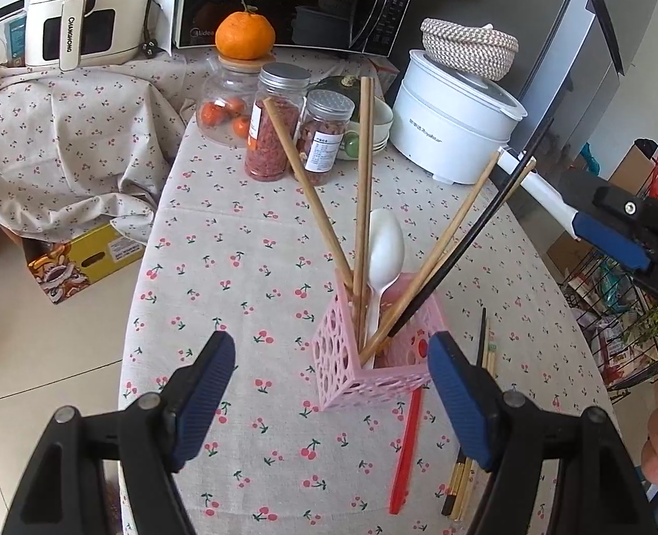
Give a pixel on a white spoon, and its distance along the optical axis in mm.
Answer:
(385, 245), 201 mm

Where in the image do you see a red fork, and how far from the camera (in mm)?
(406, 451), 233 mm

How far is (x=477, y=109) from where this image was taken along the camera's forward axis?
1.290ft

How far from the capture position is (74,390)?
0.417 meters

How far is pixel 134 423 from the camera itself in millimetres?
63

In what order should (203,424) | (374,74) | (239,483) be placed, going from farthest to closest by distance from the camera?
(374,74)
(239,483)
(203,424)

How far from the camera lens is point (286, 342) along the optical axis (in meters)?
0.275

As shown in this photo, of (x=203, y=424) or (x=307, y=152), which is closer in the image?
(x=203, y=424)

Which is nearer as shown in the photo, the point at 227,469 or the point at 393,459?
the point at 227,469

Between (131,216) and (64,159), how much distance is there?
0.586 feet

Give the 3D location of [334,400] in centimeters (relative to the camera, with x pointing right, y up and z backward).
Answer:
(0.4, -9.7, -21.7)

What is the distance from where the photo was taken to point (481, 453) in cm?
6.5

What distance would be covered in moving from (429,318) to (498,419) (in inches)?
6.04

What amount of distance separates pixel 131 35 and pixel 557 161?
123.3 centimetres

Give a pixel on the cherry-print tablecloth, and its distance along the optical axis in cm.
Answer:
[241,261], 31.3 cm

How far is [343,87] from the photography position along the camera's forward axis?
41.9 centimetres

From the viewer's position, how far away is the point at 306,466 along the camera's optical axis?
21.1 centimetres

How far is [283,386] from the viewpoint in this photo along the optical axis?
0.816 feet

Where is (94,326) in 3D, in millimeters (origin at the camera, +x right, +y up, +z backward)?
(-469, -123, -502)

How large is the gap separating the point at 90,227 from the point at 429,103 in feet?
2.103

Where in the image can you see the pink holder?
(375, 361)
